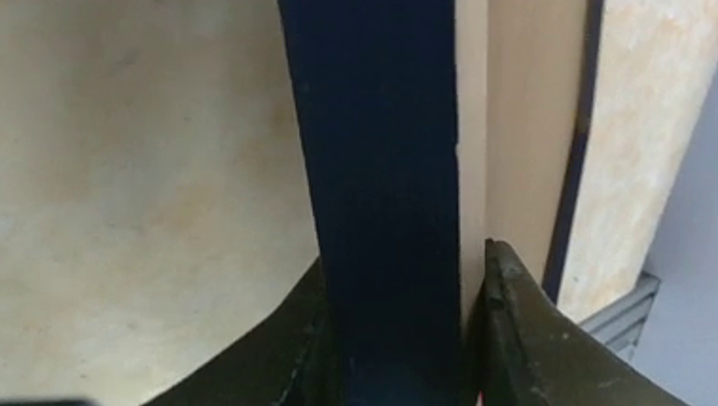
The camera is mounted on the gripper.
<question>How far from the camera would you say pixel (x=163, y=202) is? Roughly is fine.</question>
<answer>0.28 m</answer>
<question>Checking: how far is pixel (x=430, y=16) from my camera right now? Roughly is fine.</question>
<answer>0.08 m</answer>
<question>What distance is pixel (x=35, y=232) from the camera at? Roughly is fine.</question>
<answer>0.25 m</answer>
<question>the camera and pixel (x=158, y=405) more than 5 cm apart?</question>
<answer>yes</answer>
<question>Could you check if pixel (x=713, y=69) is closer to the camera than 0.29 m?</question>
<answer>no</answer>
